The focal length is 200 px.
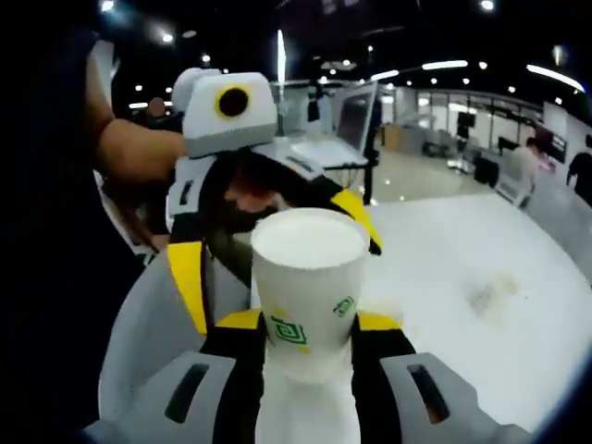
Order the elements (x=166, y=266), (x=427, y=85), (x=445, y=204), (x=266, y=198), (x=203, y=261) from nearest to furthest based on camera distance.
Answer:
(x=203, y=261)
(x=266, y=198)
(x=166, y=266)
(x=445, y=204)
(x=427, y=85)

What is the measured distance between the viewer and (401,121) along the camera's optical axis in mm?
4650

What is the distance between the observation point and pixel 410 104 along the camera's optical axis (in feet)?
13.937

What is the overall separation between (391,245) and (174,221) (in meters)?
0.443

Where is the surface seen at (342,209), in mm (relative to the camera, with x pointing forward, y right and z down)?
(135, 26, -11)

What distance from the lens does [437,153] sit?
4.183 meters

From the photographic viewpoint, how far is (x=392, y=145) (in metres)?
4.559

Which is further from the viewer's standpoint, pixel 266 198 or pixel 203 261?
pixel 266 198

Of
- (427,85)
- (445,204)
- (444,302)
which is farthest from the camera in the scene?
(427,85)

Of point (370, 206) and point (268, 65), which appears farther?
point (268, 65)

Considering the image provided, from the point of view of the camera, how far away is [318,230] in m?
0.087

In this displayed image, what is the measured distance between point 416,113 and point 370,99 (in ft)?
18.532

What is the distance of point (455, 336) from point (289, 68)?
6.219 meters

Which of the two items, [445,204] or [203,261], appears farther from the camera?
[445,204]

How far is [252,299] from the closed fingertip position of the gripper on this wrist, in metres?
0.248

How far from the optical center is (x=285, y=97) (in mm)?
5058

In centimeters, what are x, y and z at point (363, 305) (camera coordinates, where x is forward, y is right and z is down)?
(30.7, 10.1, 14.0)

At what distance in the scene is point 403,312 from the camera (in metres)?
0.282

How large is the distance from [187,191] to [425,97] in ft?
20.505

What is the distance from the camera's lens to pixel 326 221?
9.4 cm

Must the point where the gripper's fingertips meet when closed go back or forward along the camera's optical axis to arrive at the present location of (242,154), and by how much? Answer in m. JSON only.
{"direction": "forward", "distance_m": 0.029}

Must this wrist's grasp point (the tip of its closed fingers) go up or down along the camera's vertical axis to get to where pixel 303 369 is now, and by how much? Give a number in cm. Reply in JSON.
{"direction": "down", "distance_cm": 2.7}

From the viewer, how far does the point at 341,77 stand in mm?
4707

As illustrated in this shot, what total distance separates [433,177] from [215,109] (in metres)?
4.176

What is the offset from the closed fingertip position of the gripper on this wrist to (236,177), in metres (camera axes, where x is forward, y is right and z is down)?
(0.049, -0.077, -0.101)

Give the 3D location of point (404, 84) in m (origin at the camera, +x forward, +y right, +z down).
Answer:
(4.044, 2.884, -4.060)

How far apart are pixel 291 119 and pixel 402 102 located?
3.424 m
